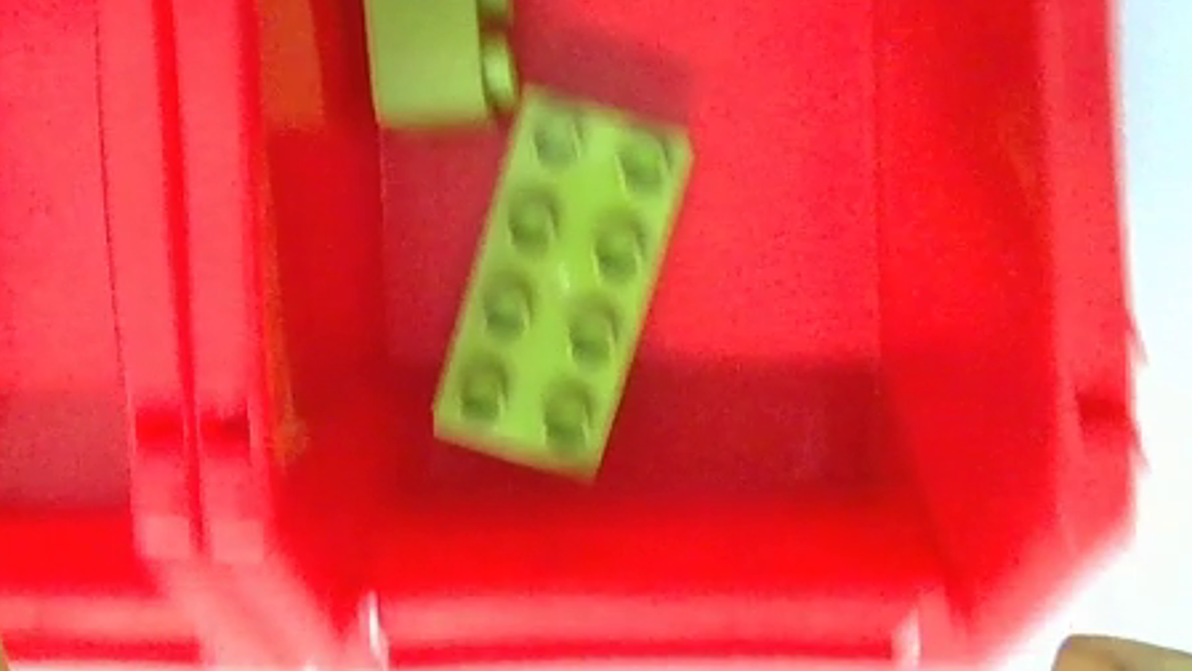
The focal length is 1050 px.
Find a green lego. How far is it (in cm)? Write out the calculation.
Location: (592, 177)
Opposite edges: (477, 260), (646, 310)
Size in pixels = sqrt((646 - 477)^2 + (310 - 260)^2) = 176 px
Physical size: about 3.2 cm
Depth = focal length * physical size / size in pixels = 1050 * 3.2 / 176 = 19.1 cm
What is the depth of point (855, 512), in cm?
19.1
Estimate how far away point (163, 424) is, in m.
0.139
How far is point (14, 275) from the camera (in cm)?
21.9
